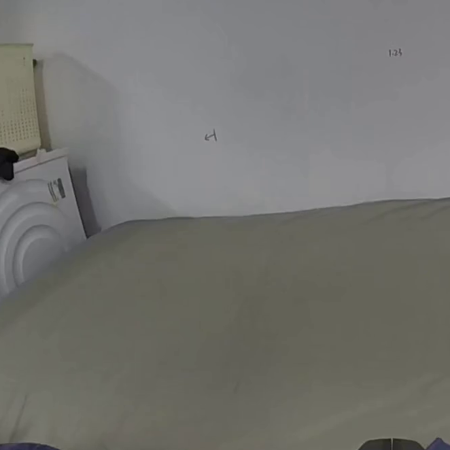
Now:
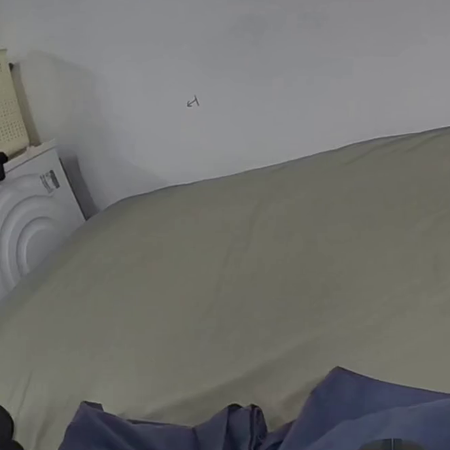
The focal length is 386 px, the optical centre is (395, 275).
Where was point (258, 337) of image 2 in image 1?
[279, 401]
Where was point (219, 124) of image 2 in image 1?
[234, 163]
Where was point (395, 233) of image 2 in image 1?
[413, 308]
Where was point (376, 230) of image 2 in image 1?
[393, 303]
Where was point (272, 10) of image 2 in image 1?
[302, 58]
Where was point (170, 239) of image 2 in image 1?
[180, 277]
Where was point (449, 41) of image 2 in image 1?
out of view
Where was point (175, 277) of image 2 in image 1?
[186, 320]
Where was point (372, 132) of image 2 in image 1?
[384, 193]
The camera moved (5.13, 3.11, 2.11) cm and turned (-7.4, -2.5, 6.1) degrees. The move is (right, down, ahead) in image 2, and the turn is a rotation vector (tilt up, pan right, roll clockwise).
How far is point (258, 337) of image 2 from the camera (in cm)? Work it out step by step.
Match in image 1: (279, 401)
Lens distortion: too large to triangulate
Depth by eye ≈ 39.8 cm
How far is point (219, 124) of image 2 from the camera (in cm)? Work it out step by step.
Match in image 1: (234, 163)
Lens distortion: too large to triangulate
Depth by eye ≈ 115.6 cm
